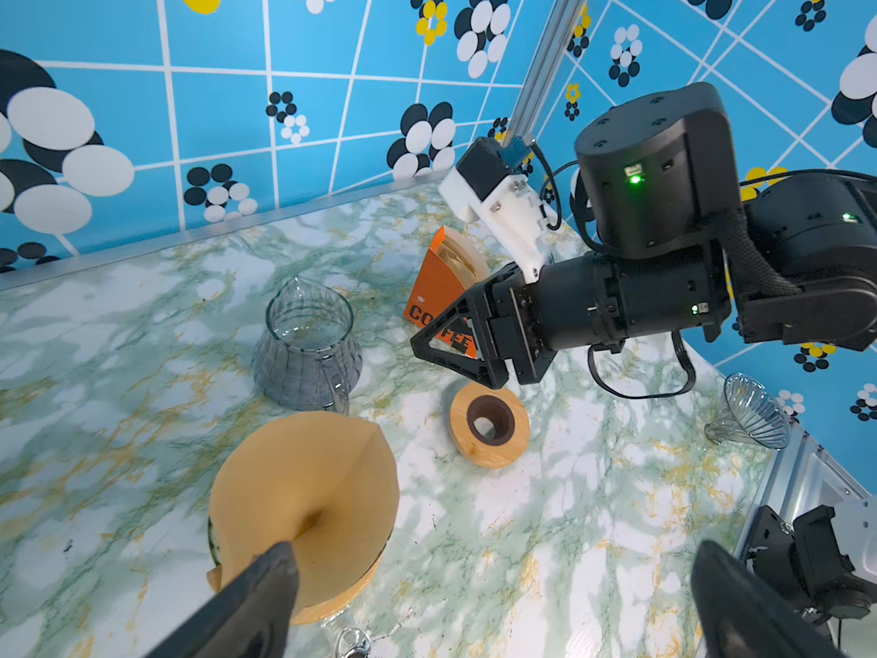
required lateral move for the orange coffee box at 440,288: left
distance from fingertips to the brown paper coffee filter at 308,489: 21 centimetres
the orange coffee box at 440,288 depth along approach from fingertips: 40 centimetres
